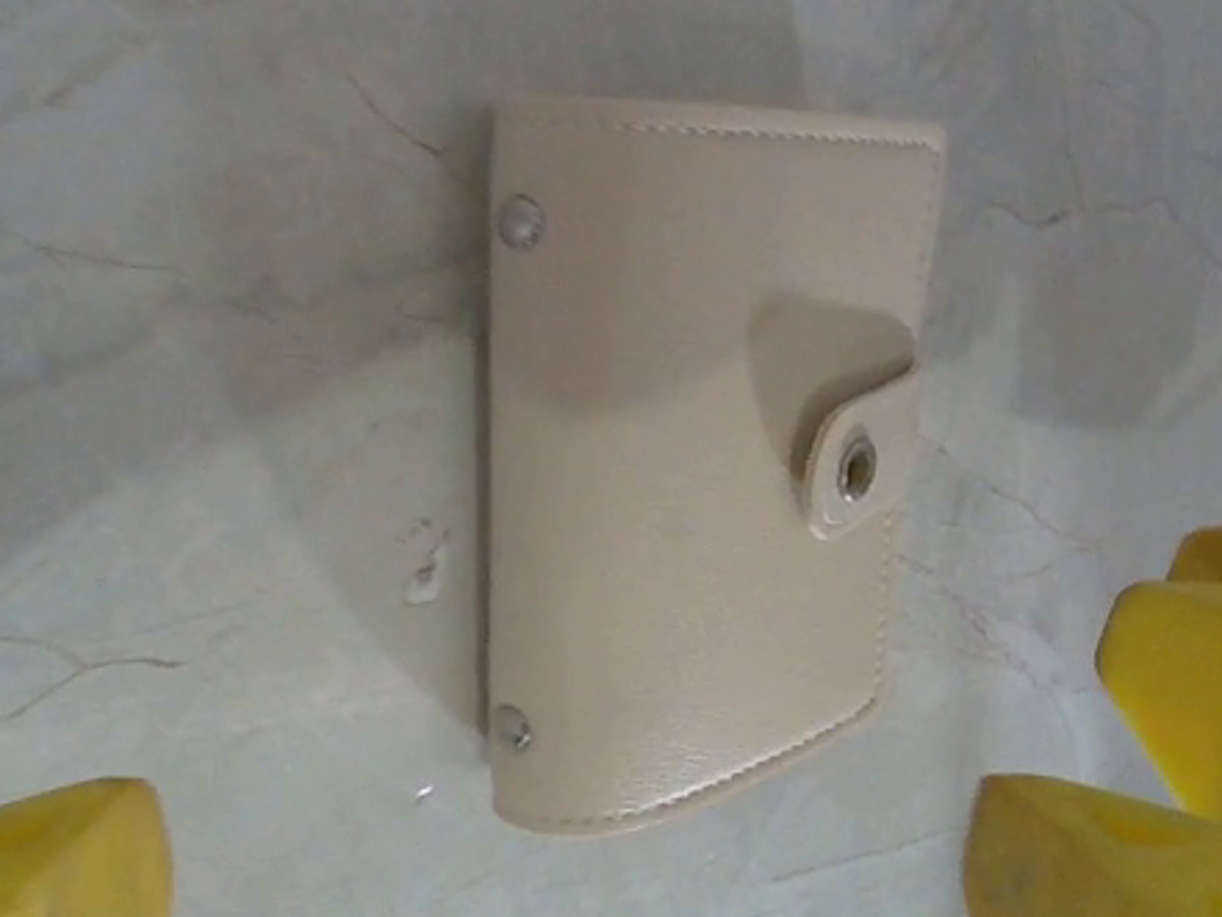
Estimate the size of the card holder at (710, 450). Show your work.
Physical size ≈ 10.3 cm
Edges: (681, 809), (721, 106)
Size in pixels = sqrt((721 - 681)^2 + (809 - 106)^2) = 704 px
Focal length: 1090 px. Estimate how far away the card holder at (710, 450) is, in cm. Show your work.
Distance = focal length * physical size / size in pixels = 1090 * 10.3 / 704 = 15.9 cm
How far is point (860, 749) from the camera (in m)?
0.230
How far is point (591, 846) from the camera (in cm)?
18.9
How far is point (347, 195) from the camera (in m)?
0.141
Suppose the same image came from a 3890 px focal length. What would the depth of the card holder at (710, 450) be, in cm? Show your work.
Distance = focal length * physical size / size in pixels = 3890 * 10.3 / 704 = 56.9 cm
